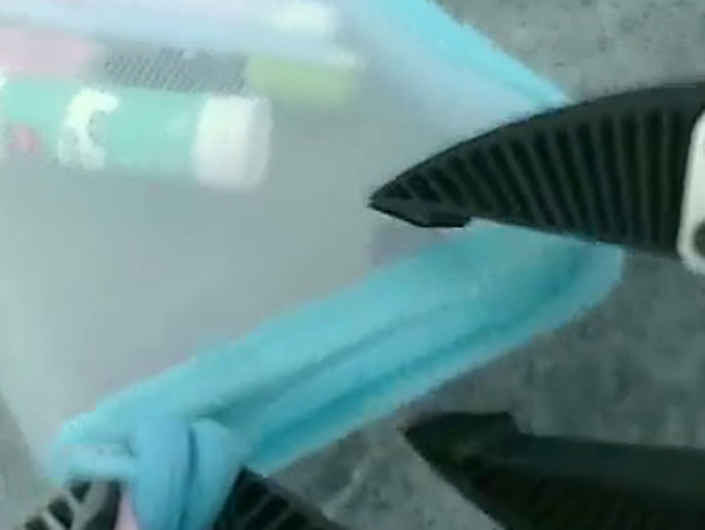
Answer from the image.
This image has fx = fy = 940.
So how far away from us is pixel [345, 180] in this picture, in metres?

0.227 m

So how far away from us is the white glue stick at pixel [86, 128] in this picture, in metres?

0.231 m

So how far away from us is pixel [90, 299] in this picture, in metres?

0.210 m

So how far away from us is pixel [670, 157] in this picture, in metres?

0.147 m

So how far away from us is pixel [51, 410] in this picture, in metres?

0.203 m

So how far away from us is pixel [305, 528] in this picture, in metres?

0.109 m

